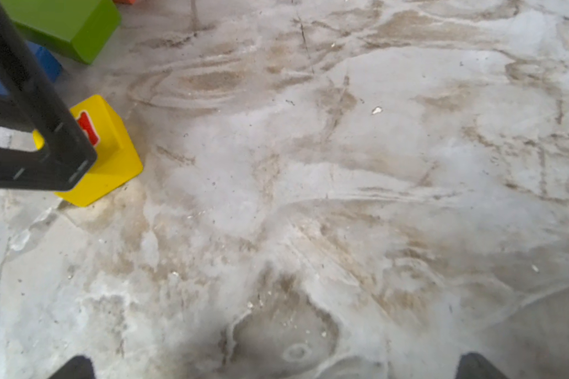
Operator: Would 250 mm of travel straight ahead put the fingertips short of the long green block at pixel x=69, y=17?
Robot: No
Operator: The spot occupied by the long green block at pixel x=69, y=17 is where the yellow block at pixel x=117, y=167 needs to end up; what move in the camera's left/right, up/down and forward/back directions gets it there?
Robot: 32 mm left / 63 mm up / 26 mm forward
